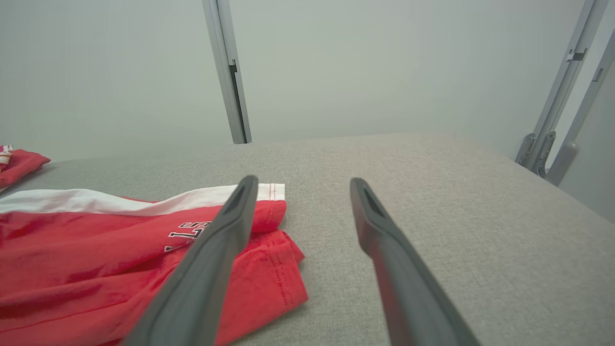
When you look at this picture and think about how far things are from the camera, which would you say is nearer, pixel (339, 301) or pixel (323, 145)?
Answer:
Pixel (339, 301)
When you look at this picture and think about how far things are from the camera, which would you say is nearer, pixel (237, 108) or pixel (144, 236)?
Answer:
Pixel (144, 236)
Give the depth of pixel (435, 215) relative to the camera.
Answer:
26.4 cm
